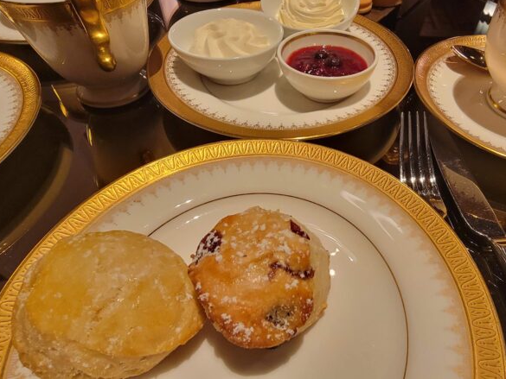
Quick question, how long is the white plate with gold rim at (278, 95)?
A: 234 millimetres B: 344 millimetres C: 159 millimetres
C

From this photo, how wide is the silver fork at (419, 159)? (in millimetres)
20 millimetres

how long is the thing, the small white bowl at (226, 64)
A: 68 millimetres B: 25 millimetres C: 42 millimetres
A

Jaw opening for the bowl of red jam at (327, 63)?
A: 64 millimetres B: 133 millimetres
A

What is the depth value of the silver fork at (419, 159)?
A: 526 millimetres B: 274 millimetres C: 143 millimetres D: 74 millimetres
B

